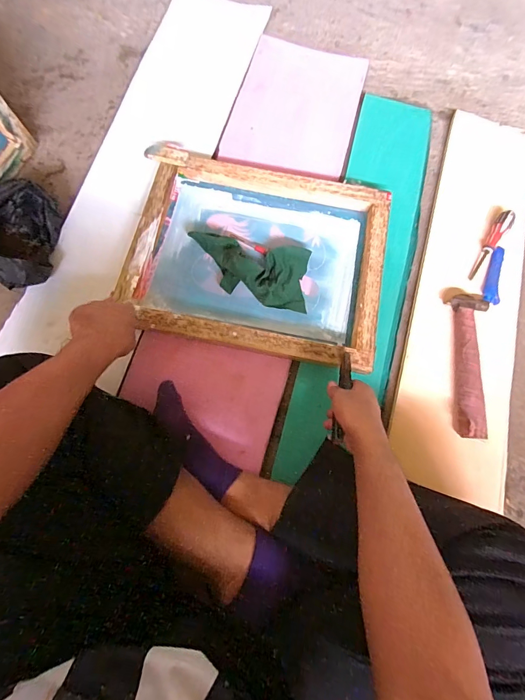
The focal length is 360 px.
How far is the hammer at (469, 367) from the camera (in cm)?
66.8
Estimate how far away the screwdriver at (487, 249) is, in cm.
74.4
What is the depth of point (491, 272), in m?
0.73
